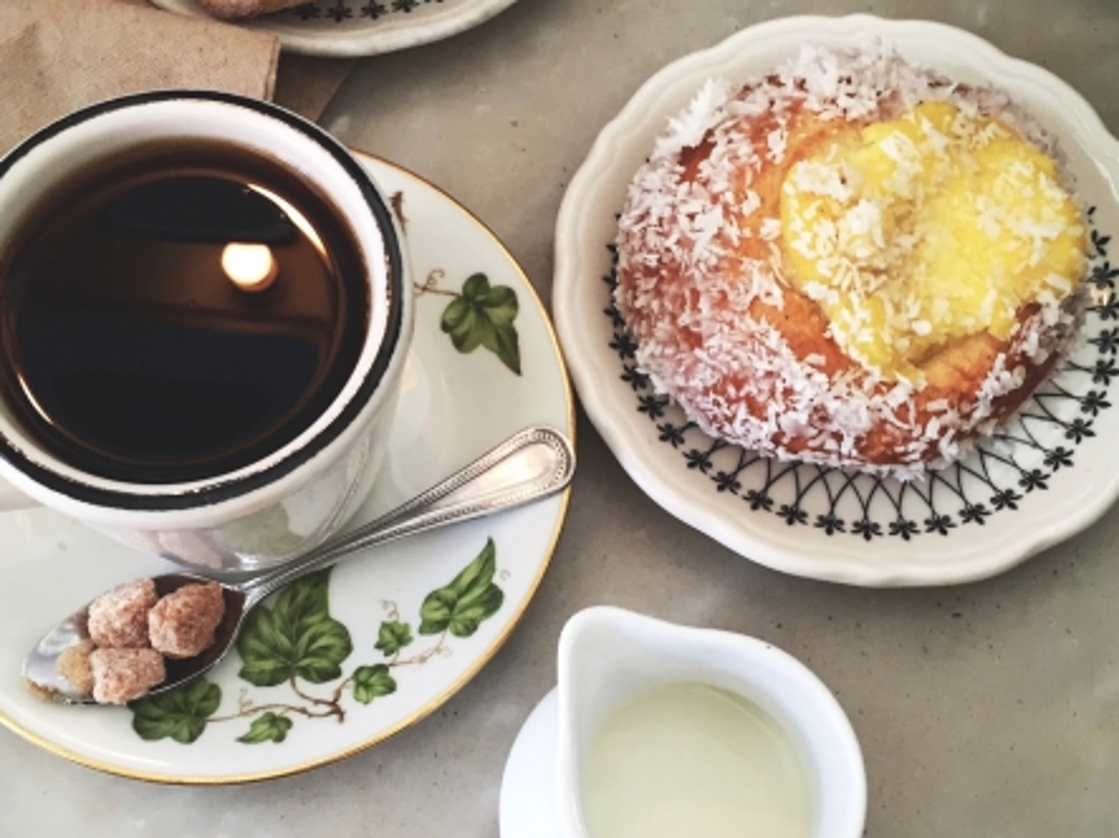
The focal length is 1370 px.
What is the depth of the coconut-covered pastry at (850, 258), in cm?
31.9
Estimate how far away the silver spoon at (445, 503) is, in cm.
31.8
